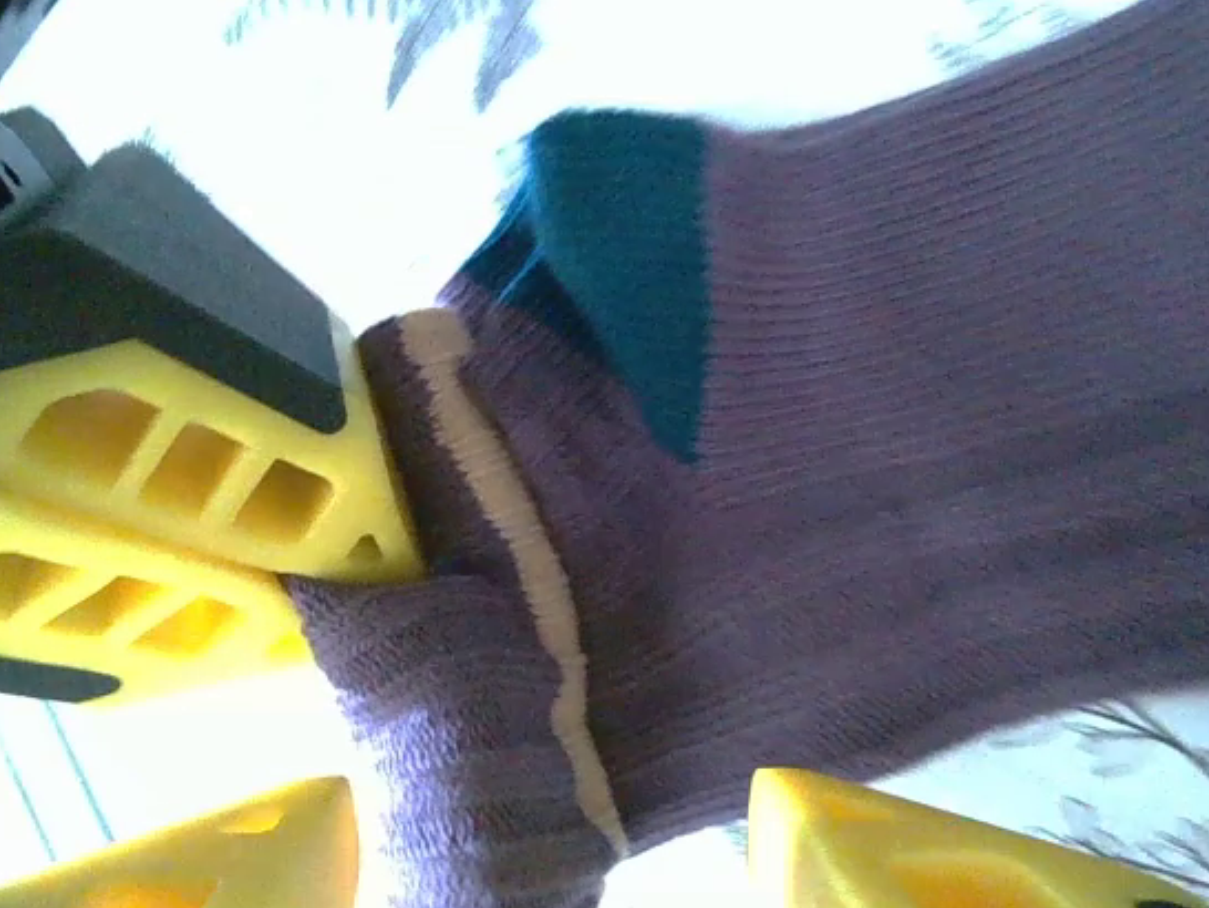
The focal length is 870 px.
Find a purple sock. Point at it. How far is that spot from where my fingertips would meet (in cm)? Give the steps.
Where the fingertips would meet: pixel (553, 813), depth ≈ 9.3 cm
Purple sock: pixel (891, 419), depth ≈ 10.8 cm
Forward = object depth - fingertip depth = 10.8 - 9.3 = 1.5 cm
Right of the fingertips ≈ 4.3 cm
Down from the fingertips ≈ -4.4 cm
Total distance = √(forward² + right² + down²) = √(1.5² + 4.3² + (-4.4)²) = 6.3 cm
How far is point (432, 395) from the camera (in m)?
0.12
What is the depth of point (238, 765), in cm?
19.1
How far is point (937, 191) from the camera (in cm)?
10.4
